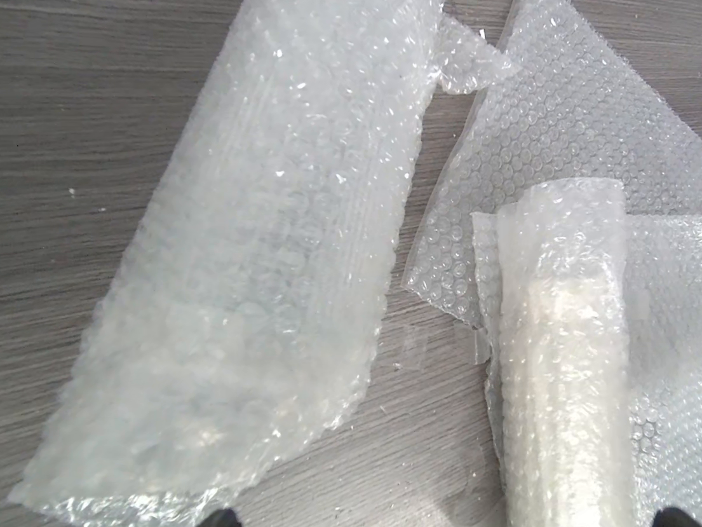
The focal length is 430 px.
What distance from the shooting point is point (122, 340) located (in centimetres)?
13.8

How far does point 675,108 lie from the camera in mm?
345

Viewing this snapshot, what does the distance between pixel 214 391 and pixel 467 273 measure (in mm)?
172

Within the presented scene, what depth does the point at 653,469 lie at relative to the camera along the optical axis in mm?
278

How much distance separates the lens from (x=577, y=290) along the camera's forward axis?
0.22m

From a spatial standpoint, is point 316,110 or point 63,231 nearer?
point 316,110

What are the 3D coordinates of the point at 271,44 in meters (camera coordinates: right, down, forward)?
(-0.025, -0.071, 0.164)

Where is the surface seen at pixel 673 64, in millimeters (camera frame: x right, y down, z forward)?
(296, -173, 352)

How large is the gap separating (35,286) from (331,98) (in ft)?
0.47

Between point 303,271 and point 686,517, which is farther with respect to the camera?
point 303,271

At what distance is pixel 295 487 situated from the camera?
21.9 cm

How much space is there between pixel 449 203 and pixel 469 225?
18 mm

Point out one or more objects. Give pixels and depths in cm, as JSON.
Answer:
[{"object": "unsteadied pale cylindrical vase", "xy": [570, 456], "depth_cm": 19.8}]

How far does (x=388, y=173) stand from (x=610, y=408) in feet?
0.54

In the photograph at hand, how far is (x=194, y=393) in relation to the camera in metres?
0.13

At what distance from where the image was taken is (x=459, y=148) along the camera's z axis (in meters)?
0.26

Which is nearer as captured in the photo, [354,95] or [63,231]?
[354,95]

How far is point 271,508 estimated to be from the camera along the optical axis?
0.21 meters
